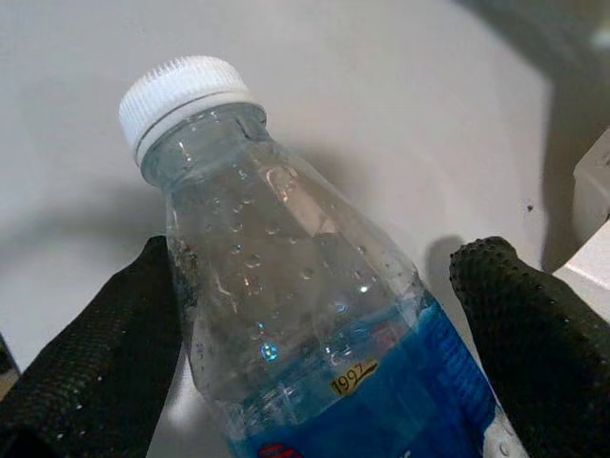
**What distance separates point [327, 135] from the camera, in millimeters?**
129

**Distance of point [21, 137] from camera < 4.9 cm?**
no

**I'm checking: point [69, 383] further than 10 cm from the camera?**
no

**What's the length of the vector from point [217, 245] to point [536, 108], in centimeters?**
12.7

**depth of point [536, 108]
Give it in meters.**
0.138

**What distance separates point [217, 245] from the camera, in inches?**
2.9

